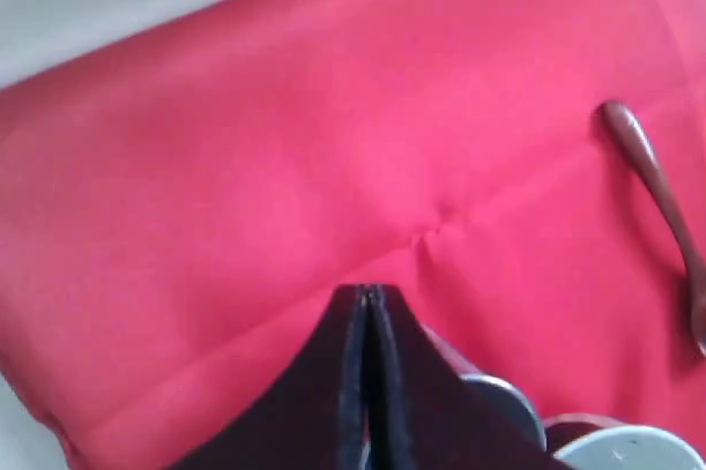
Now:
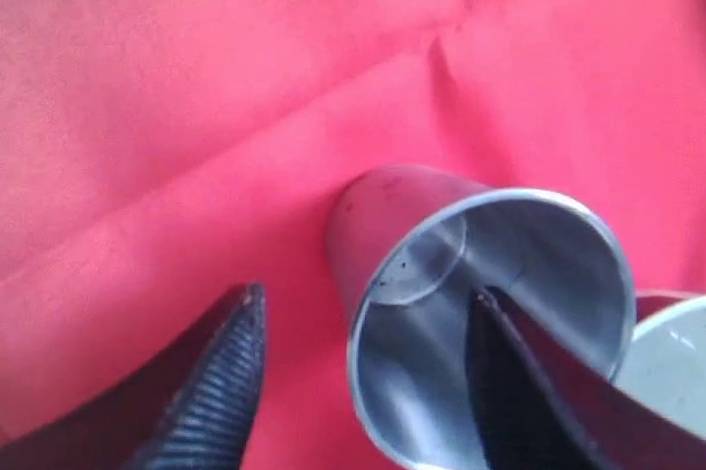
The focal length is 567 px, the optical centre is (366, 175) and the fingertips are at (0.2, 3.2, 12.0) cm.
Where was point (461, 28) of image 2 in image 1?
[439, 231]
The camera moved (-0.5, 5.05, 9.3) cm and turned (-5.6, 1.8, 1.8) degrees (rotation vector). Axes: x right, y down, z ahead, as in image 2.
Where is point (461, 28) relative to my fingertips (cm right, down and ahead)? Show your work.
In image 1: (439, 231)
Lens distortion: small
With the camera's turn undone = (439, 231) rotated by (5.6, -1.8, -1.8) degrees = (421, 173)
Shift in y = 173 - 28 = 145 px
Pixels from centre = 173 - 175 = -2 px
Depth = (focal length * move down - pixels from centre * move ahead) / shift = (567 * 5.05 - (-2) * 9.3) / 145 = (2863.35 - (-18.6)) / 145 = 2881.95 / 145 = 19.9 cm
Right of the camera = (x - centre x) * depth / focal length = (461 - 366) * 19.9 / 567 = 3.3 cm
Down from the camera = (y - centre y) * depth / focal length = (28 - 175) * 19.9 / 567 = -5.2 cm
From the fingertips = (right, down, depth) - fingertips = (3.3, -5.2, 19.9) - (0.2, 3.2, 12.0) = (3.1, -8.4, 7.9) cm
Is that point where the fingertips would close? no
